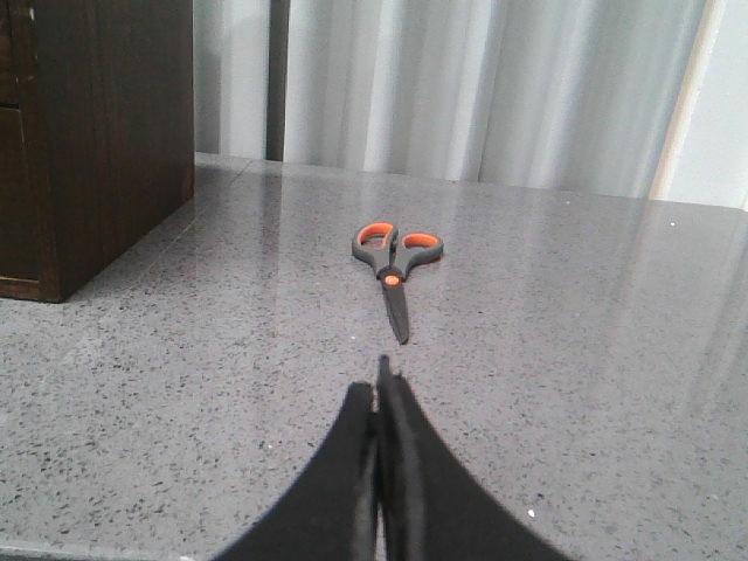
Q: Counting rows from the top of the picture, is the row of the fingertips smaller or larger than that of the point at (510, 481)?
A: Smaller.
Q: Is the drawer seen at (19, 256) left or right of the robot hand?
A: Left.
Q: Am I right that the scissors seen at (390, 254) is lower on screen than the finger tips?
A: No.
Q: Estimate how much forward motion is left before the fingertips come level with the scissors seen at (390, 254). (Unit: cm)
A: 35.6 cm.
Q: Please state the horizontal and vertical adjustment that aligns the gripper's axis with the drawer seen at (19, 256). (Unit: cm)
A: 20.9 cm left; 4.2 cm down.
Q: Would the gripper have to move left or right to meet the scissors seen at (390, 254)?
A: Right.
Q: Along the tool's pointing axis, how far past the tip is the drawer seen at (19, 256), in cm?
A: 21.9 cm.
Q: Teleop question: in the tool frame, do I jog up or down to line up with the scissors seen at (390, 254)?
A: Down.
